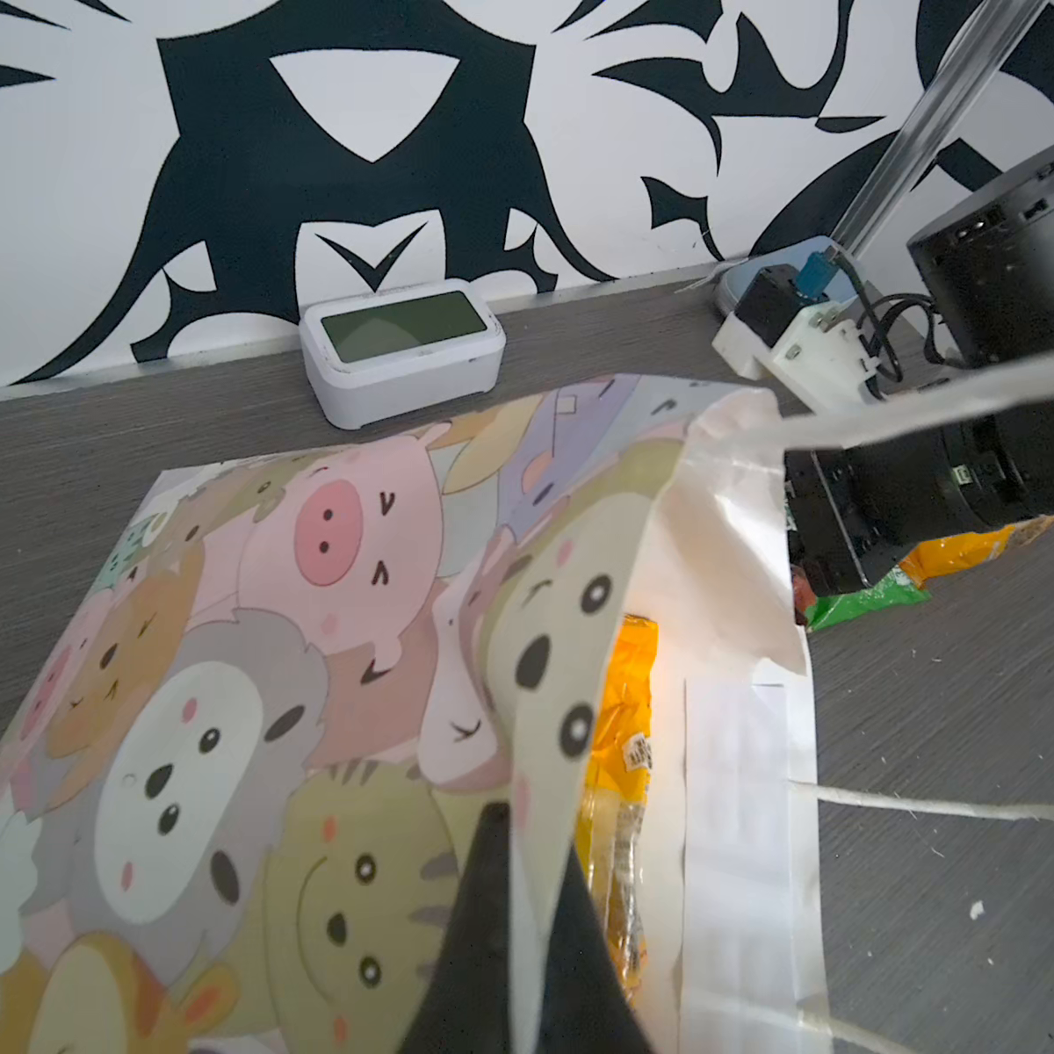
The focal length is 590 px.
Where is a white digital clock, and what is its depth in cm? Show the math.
Pixel: (399, 349)
Edges: (307, 374), (497, 320)
Span in pixels = sqrt((497 - 307)**2 + (374 - 320)**2) = 198 px
True span ~ 14.0 cm
Depth = focal length * true span / span in pixels = 590 * 14.0 / 198 = 41.7 cm
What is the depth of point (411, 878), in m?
0.10
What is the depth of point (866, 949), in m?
0.32
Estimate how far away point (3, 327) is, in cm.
37.7
